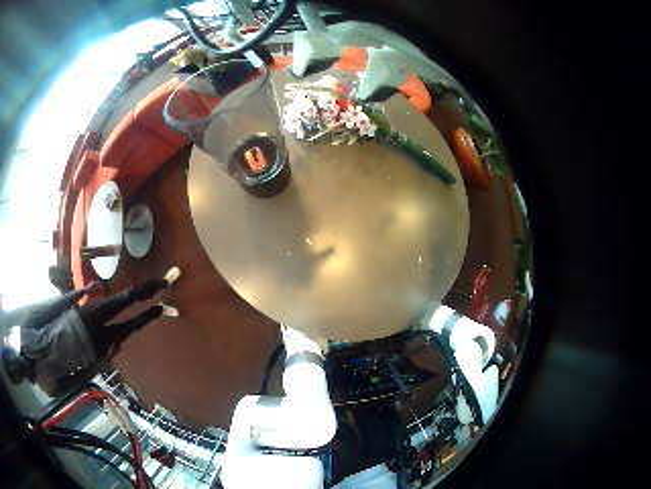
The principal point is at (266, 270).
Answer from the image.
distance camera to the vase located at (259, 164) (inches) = 8.3
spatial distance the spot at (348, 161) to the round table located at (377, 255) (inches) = 9.0
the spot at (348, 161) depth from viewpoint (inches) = 10.8
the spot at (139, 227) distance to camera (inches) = 52.3
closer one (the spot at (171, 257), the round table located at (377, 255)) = round table located at (377, 255)
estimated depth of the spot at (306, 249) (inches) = 13.0
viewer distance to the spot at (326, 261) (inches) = 12.8
